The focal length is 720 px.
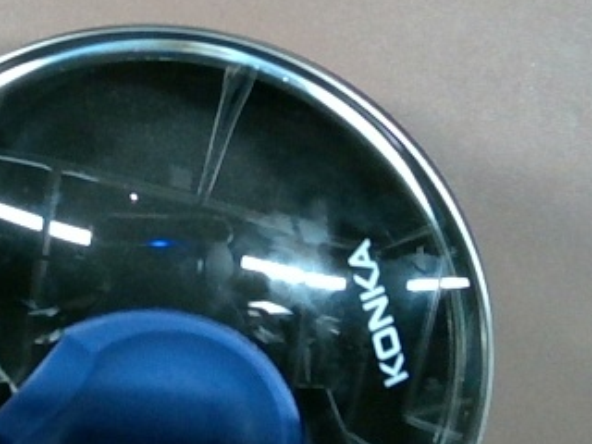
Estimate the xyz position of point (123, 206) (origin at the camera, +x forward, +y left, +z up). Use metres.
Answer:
(0.183, 0.045, 0.004)

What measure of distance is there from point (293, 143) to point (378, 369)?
0.203 feet

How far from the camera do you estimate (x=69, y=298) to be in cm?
18.3

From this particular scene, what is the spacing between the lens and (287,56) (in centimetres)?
17.7

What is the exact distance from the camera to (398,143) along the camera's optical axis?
182 millimetres

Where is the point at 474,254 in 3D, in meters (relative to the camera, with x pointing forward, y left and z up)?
(0.188, -0.044, -0.008)

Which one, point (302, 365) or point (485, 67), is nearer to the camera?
point (302, 365)

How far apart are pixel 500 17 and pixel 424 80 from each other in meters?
0.03

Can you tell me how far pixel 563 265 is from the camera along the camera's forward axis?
278mm

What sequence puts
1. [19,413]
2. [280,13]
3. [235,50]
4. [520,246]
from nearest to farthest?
[19,413] < [235,50] < [280,13] < [520,246]

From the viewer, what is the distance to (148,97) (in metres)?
0.18

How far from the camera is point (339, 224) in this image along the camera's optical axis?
18.9 centimetres

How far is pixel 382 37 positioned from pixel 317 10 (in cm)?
2.5

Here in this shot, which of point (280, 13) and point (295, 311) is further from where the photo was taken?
point (280, 13)

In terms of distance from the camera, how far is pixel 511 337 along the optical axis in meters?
0.28

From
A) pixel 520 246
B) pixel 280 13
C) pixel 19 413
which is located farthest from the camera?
pixel 520 246

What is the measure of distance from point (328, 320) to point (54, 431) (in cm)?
8.0

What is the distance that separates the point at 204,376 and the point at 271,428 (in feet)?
0.05

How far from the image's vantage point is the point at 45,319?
0.600ft

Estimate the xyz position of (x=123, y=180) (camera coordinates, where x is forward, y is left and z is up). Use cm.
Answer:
(18.4, 4.5, 1.1)

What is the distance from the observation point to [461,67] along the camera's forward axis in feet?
0.85

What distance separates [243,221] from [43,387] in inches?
2.90

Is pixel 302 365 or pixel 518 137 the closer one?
pixel 302 365
